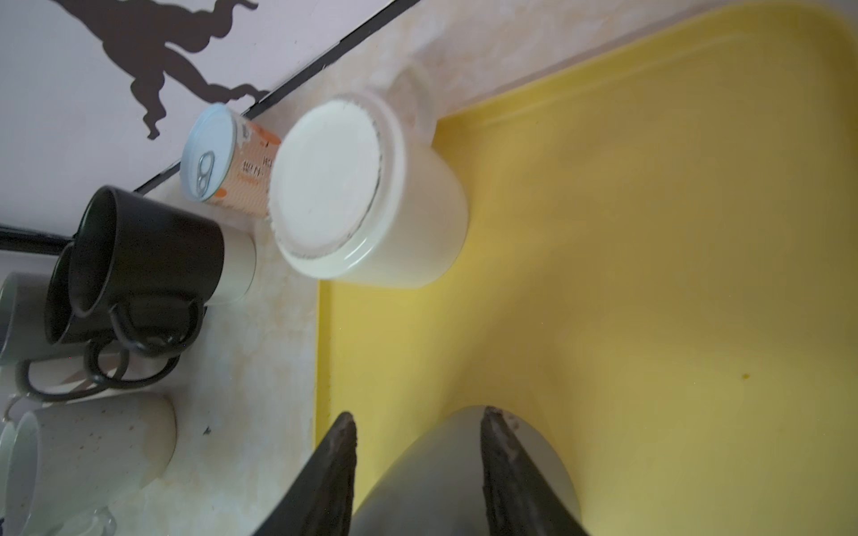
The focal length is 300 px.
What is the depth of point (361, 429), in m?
0.200
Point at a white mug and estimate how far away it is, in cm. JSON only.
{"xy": [90, 449], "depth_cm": 25.3}
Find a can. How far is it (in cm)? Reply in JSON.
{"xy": [230, 149], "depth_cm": 21.9}
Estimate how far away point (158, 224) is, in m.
0.217
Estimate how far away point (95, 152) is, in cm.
42.0
